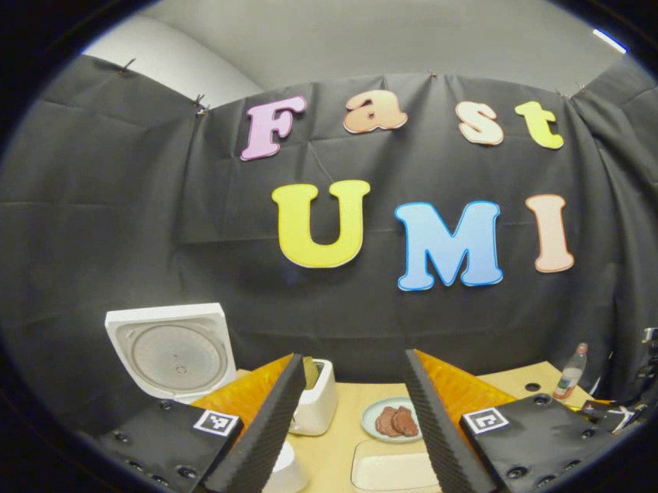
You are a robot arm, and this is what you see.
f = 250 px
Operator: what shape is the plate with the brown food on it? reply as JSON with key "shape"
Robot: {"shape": "round"}
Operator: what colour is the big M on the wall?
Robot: The M is blue.
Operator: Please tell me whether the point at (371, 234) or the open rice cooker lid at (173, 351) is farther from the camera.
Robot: point at (371, 234)
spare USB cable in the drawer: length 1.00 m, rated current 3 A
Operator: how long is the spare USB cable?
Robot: The spare USB cable is 1.00 m long.
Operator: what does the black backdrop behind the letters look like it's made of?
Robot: Fabric, like a hung cloth
